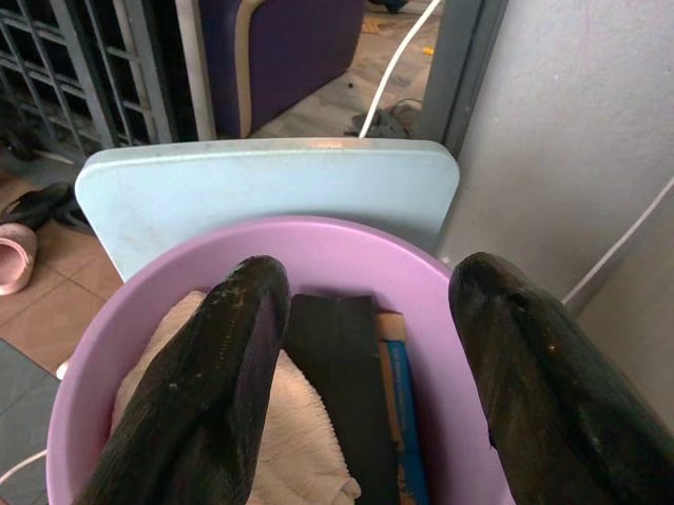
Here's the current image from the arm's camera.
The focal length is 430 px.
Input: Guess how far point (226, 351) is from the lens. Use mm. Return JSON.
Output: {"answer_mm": 65}
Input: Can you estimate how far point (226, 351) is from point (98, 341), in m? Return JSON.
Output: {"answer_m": 0.290}
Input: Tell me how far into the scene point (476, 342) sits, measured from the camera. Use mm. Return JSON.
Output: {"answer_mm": 90}
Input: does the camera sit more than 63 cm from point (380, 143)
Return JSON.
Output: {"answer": false}
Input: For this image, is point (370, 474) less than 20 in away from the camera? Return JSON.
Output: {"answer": true}
